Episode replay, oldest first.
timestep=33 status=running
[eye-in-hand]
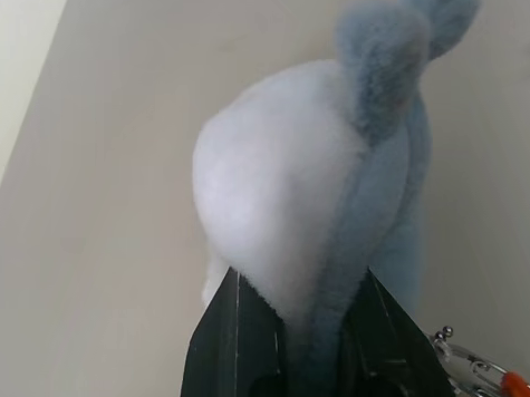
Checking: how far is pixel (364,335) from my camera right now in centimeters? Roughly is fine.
~6 centimeters.

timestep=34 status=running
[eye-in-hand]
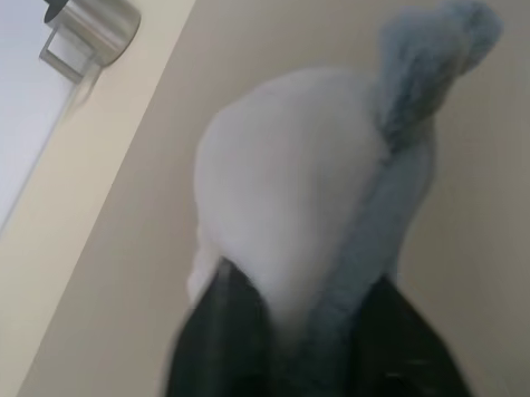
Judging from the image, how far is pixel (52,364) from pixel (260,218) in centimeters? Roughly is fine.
~30 centimeters.

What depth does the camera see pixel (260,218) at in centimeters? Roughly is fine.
~7 centimeters.

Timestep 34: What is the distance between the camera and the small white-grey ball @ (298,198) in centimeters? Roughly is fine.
~7 centimeters.

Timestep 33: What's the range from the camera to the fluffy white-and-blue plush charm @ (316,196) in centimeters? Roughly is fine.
~7 centimeters.

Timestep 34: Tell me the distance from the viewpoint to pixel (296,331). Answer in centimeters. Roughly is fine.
~7 centimeters.

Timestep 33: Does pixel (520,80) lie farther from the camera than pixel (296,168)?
Yes.

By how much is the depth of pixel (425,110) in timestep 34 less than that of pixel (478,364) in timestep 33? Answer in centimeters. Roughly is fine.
3 centimeters.

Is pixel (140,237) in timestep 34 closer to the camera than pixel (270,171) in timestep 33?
No.

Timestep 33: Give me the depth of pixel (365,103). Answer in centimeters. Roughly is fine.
~7 centimeters.

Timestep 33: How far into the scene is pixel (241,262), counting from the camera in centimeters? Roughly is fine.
~7 centimeters.

